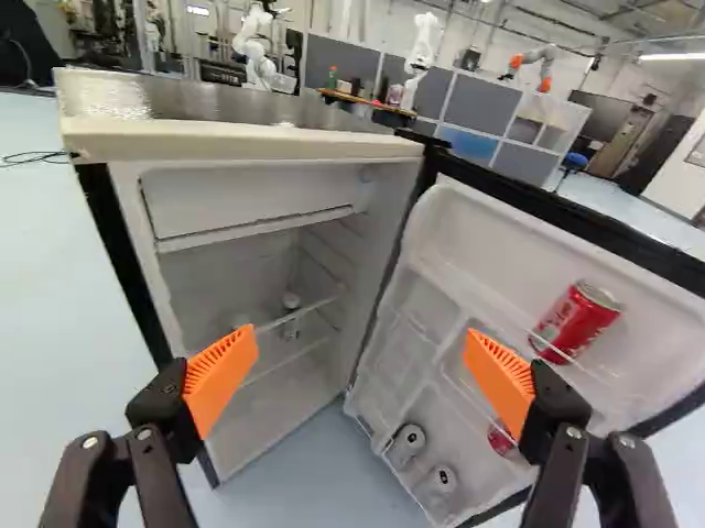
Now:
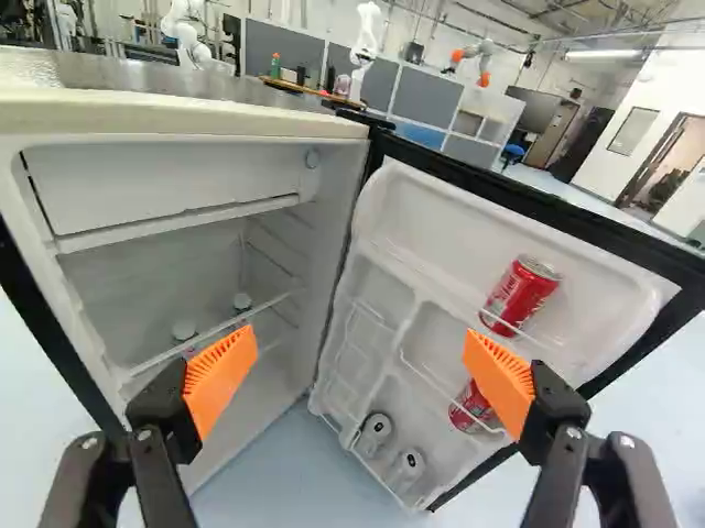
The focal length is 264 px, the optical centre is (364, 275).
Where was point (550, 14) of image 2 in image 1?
[621, 16]
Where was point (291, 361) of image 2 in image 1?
[330, 361]
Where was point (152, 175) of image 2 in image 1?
[235, 190]
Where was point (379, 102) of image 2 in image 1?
[431, 110]
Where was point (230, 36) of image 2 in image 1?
[292, 49]
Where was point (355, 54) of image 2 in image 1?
[410, 64]
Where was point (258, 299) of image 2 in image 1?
[305, 301]
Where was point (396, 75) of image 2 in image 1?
[450, 83]
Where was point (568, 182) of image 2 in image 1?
[638, 194]
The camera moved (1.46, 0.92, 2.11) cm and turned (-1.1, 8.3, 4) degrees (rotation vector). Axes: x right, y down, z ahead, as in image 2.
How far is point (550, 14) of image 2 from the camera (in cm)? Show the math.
In image 1: (621, 16)
Lens distortion: too large to triangulate
Estimated depth ≈ 640.6 cm
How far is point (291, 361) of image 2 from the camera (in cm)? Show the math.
In image 1: (330, 361)
Lens distortion: small
Without the rotation = (330, 361) rotated by (1.1, -8.3, -4) degrees = (297, 361)
Parallax in x = 297 - 291 = 6 px, too small to triangulate
Estimated depth ≈ 81.5 cm
